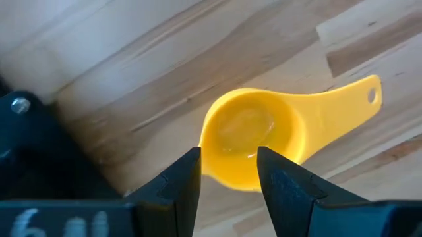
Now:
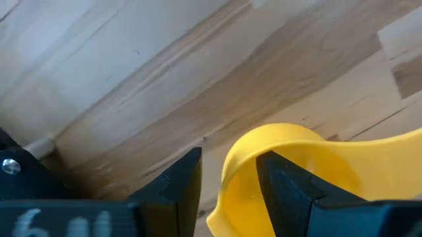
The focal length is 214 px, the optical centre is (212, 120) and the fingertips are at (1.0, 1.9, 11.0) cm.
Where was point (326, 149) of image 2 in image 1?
[280, 99]
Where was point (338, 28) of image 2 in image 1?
[290, 21]
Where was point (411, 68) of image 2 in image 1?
[338, 56]
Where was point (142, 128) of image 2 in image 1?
[138, 86]
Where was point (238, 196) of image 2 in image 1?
[212, 148]
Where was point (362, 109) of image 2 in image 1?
[306, 83]
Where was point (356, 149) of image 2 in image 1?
[302, 98]
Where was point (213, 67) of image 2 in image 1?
[199, 41]
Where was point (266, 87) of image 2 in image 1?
[239, 60]
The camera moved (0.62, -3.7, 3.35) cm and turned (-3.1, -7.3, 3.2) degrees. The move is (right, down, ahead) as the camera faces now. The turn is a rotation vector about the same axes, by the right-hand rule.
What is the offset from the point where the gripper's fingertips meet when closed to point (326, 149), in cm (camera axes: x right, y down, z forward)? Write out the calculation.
Match in image 1: (280, 99)
Lens distortion: small
Corrected for the turn = (280, 99) rotated by (3.1, 7.3, -3.2) degrees = (310, 81)
Shift in y = 81 - 149 = -68 px
Pixels from centre = 81 - 120 = -39 px
Depth = (focal length * move down - pixels from centre * move ahead) / shift = (214 * (-3.7) - (-39) * 3.35) / (-68) = (-791.8 - (-130.65)) / (-68) = -661.15 / (-68) = 9.7 cm
Right of the camera = (x - centre x) * depth / focal length = (326 - 212) * 9.7 / 214 = 5.2 cm
Down from the camera = (y - centre y) * depth / focal length = (149 - 120) * 9.7 / 214 = 1.3 cm
From the fingertips = (right, down, depth) - fingertips = (5.2, 1.3, 9.7) - (1.0, 1.9, 11.0) = (4.2, -0.6, -1.3) cm
Between the fingers? maybe
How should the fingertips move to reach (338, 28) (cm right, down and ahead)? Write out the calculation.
Match in image 1: (290, 21)
Lens distortion: small
Corrected for the turn = (290, 21) rotated by (3.1, 7.3, -3.2) degrees = (319, -5)
Shift in y = -5 - 28 = -33 px
Pixels from centre = -5 - 120 = -125 px
Depth = (focal length * move down - pixels from centre * move ahead) / shift = (214 * (-3.7) - (-125) * 3.35) / (-33) = (-791.8 - (-418.75)) / (-33) = -373.05 / (-33) = 11.3 cm
Right of the camera = (x - centre x) * depth / focal length = (338 - 212) * 11.3 / 214 = 6.7 cm
Down from the camera = (y - centre y) * depth / focal length = (28 - 120) * 11.3 / 214 = -4.9 cm
From the fingertips = (right, down, depth) - fingertips = (6.7, -4.9, 11.3) - (1.0, 1.9, 11.0) = (5.7, -6.8, 0.3) cm
Between the fingers? no
